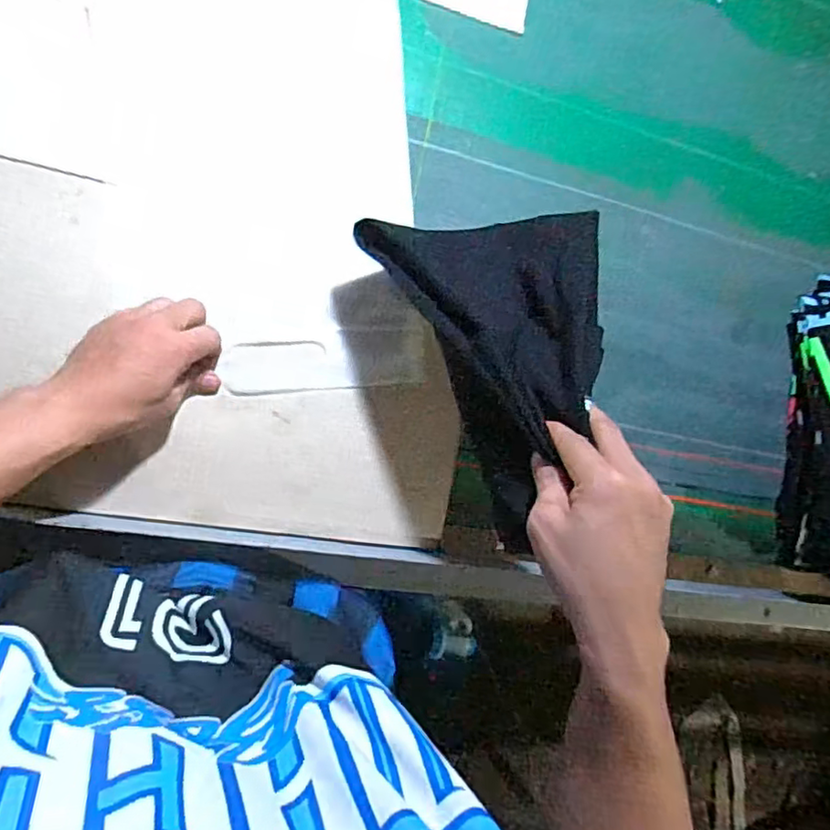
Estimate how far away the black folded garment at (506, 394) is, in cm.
45.1
